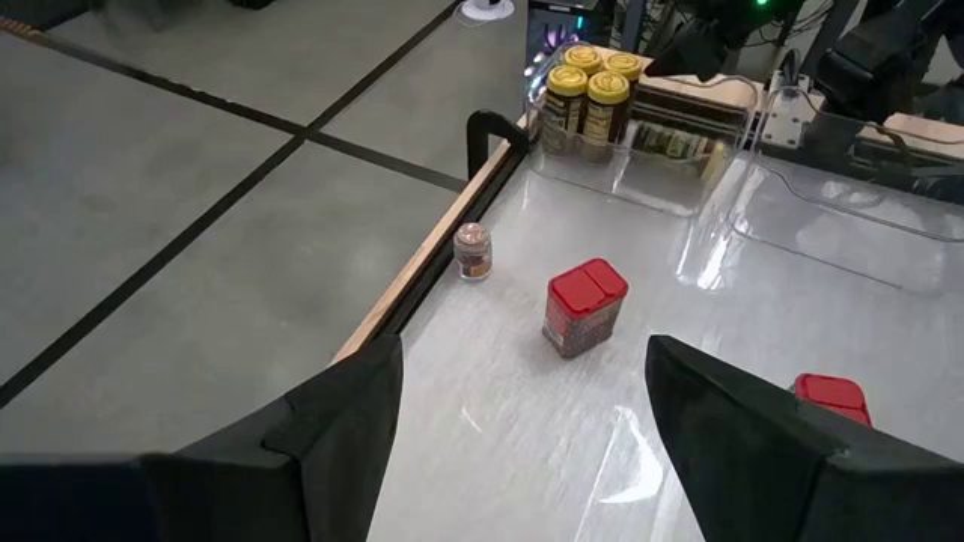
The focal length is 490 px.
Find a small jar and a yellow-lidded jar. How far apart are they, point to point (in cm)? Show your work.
Small jar: at (473, 241), depth ≈ 51.3 cm
Yellow-lidded jar: at (567, 80), depth ≈ 59.5 cm
Difference in the image plane ≈ 23.2 cm
Depth difference = 59.5 − 51.3 = 8.2 cm
Straight-line distance = √(difference in the image plane² + depth difference²) = √(23.2² + 8.2²) = 24.6 cm
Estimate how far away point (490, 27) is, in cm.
273.3
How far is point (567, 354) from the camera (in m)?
0.483
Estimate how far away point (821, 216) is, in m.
0.592
